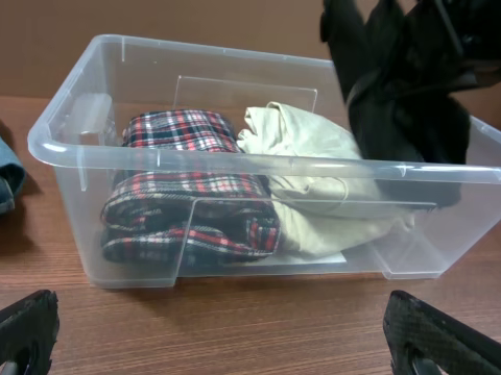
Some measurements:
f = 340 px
Vertical direction of the container seen at x=136, y=76 from the plaid cloth seen at x=152, y=203 in the frame: up
to line up with the gripper, the container seen at x=136, y=76 should go in the frame to the right.
In image coordinates, the plaid cloth seen at x=152, y=203 lies on the following side of the gripper: left.
toward the plaid cloth seen at x=152, y=203, the camera-relative depth direction for the container seen at x=136, y=76: closer
